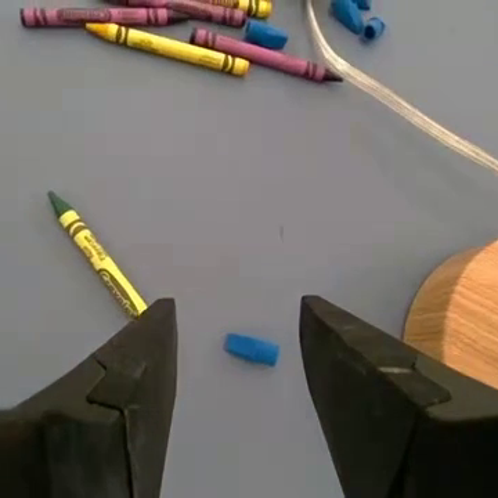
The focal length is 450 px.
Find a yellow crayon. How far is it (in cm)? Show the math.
Pixel: (174, 49)
Edges: (86, 25), (247, 69)
Apparent span = sqrt((247 - 86)^2 + (69 - 25)^2) = 167 px
Actual span: about 9.2 cm
Depth = focal length * actual span / apparent span = 450 * 9.2 / 167 = 24.8 cm
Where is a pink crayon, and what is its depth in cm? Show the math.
Pixel: (205, 39)
Edges: (191, 34), (340, 79)
Apparent span = sqrt((340 - 191)^2 + (79 - 34)^2) = 156 px
Actual span: about 9.0 cm
Depth = focal length * actual span / apparent span = 450 * 9.0 / 156 = 26.0 cm
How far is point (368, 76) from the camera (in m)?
0.27
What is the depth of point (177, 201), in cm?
22.9
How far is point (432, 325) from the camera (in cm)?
20.6
